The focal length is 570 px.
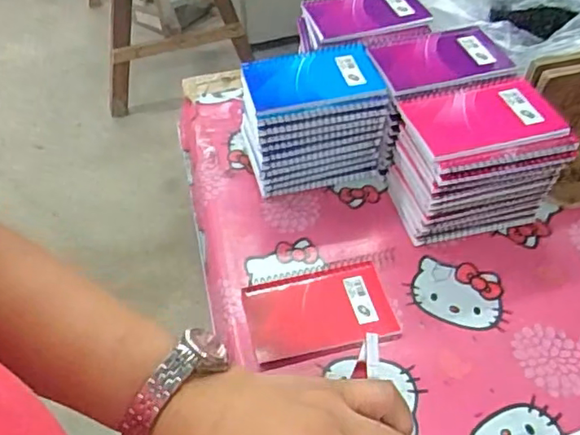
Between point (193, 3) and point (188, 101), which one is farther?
point (193, 3)

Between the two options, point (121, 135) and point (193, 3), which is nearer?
point (121, 135)

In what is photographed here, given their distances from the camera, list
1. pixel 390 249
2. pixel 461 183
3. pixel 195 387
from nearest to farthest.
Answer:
pixel 195 387, pixel 461 183, pixel 390 249

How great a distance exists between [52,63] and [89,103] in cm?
30.4

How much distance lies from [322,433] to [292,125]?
35.8 centimetres

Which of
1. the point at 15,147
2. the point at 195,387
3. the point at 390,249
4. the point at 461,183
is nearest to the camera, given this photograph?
the point at 195,387

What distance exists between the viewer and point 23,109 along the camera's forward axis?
6.144ft

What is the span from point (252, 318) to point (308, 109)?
8.13 inches

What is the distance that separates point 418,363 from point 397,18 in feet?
1.278

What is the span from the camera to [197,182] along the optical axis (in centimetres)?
66.0

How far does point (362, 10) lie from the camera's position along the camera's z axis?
66.6cm

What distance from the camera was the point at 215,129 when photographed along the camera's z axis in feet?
2.280

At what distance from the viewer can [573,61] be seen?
566 mm

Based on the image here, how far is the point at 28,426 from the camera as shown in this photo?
0.723 feet

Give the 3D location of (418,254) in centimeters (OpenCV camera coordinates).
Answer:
(12.8, 3.7, 57.7)

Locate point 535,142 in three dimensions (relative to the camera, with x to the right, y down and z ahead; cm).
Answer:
(21.9, -6.7, 51.9)

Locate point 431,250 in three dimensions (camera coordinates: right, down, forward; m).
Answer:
(0.141, 0.033, 0.579)

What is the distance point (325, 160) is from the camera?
0.612 meters

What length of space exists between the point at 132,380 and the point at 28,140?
5.498ft

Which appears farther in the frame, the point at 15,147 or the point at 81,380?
the point at 15,147

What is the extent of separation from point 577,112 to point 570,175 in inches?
2.61

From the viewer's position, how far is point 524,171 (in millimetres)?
526

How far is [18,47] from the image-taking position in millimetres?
2087
